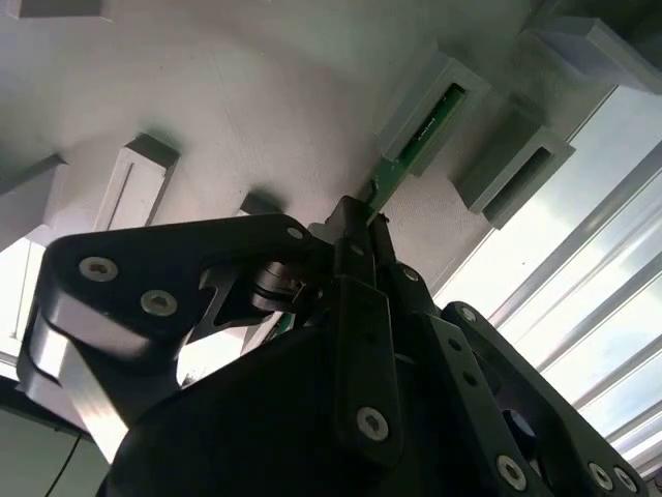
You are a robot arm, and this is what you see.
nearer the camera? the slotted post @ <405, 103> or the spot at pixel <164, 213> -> slotted post @ <405, 103>
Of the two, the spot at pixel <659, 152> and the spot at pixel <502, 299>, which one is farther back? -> spot at pixel <502, 299>
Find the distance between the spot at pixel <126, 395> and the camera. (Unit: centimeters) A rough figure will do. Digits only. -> 7
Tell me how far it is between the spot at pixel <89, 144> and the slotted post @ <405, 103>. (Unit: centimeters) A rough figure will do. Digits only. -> 12
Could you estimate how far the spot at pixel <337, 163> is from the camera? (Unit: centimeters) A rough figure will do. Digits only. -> 16
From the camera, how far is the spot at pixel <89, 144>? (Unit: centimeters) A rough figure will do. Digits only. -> 16
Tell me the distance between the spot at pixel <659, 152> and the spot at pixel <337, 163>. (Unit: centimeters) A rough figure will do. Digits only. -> 12
